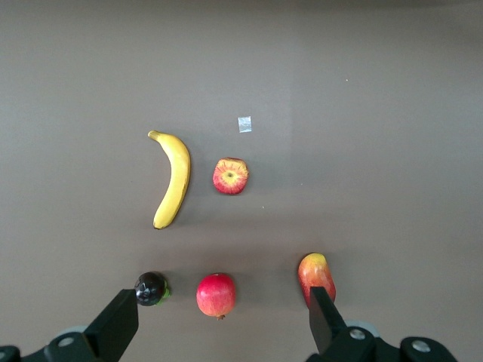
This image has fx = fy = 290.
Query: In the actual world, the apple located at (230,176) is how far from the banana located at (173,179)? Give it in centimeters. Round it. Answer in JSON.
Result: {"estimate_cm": 11}
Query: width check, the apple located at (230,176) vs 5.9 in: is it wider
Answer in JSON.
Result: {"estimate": false}
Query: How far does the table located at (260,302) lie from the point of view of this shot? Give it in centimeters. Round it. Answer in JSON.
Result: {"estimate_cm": 61}
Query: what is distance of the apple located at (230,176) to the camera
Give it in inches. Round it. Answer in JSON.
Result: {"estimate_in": 21}
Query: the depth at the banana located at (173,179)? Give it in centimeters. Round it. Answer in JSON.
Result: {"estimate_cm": 55}
